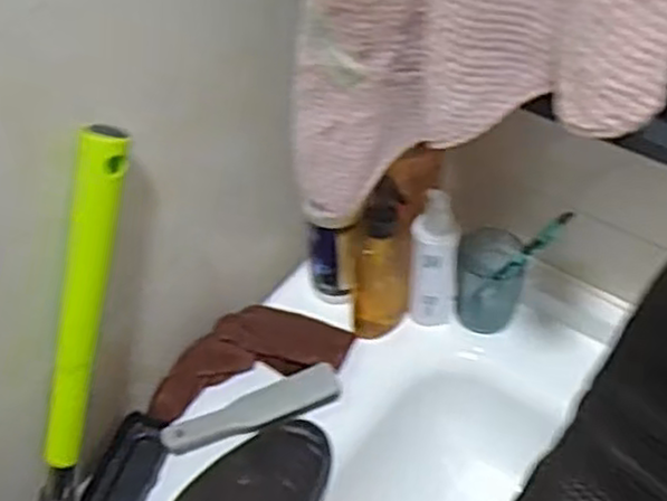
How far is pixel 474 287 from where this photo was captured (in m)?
0.856

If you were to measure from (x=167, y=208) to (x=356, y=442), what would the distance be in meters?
0.304

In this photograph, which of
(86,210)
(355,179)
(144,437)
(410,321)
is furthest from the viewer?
(410,321)

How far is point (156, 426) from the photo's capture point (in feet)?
2.534

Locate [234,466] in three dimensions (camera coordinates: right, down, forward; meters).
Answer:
(-0.092, 0.198, 0.736)

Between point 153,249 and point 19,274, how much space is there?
13.4 centimetres

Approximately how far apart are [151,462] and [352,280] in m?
0.265

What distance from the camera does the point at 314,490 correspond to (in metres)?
0.726

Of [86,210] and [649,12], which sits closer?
[649,12]

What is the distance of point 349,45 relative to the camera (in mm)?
562

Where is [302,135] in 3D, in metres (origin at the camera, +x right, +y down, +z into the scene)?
(-0.025, -0.089, 0.624)

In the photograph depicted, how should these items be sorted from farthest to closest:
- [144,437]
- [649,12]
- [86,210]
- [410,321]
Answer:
[410,321] → [144,437] → [86,210] → [649,12]

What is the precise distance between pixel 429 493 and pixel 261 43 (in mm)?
495

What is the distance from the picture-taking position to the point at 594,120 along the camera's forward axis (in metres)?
0.437

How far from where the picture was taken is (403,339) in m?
0.864

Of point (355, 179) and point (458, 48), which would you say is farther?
point (355, 179)

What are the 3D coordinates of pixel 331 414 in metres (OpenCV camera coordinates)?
(-0.003, 0.165, 0.811)

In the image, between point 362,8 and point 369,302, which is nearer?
point 362,8

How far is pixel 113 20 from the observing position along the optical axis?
71.3 cm

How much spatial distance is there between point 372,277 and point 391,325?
0.294 feet

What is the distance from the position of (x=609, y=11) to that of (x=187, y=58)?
46.8 centimetres

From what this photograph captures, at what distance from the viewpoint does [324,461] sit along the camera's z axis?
0.747 m

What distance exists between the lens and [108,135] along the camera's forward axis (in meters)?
0.587
